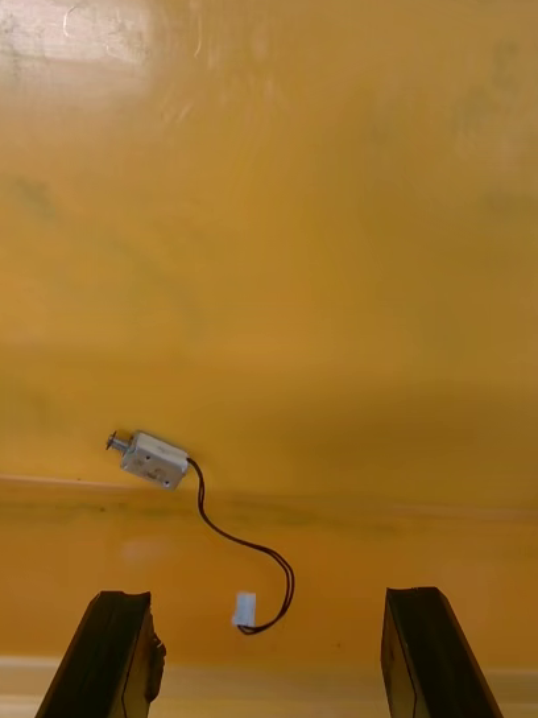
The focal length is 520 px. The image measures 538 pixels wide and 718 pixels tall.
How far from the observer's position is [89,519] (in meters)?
0.18

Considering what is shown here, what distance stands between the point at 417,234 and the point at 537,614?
0.13 meters

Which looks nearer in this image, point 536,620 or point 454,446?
point 536,620

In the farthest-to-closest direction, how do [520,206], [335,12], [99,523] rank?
1. [99,523]
2. [520,206]
3. [335,12]

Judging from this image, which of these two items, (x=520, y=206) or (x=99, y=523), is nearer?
(x=520, y=206)

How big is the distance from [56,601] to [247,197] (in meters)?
0.13

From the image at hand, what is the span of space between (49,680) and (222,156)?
0.493ft

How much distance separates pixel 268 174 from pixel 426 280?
6.0 cm

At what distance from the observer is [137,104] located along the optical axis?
140mm

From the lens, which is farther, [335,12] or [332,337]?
[332,337]

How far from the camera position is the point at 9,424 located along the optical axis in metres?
0.18

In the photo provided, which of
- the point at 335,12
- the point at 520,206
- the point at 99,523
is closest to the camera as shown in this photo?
the point at 335,12

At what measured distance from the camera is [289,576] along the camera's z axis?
16.9cm

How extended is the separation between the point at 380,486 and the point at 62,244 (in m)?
0.14

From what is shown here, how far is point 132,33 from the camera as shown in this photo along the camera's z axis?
0.438 ft

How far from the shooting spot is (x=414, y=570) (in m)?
0.18

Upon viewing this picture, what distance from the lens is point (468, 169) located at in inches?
5.99

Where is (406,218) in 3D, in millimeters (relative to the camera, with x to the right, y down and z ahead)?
(42, -43, 157)

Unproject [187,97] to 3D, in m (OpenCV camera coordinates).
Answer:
(-0.022, -0.071, 0.140)

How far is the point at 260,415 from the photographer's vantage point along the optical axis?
0.18m

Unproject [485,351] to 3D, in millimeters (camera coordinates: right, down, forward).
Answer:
(75, -2, 177)

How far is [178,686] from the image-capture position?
0.14 meters

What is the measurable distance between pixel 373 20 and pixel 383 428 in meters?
0.13
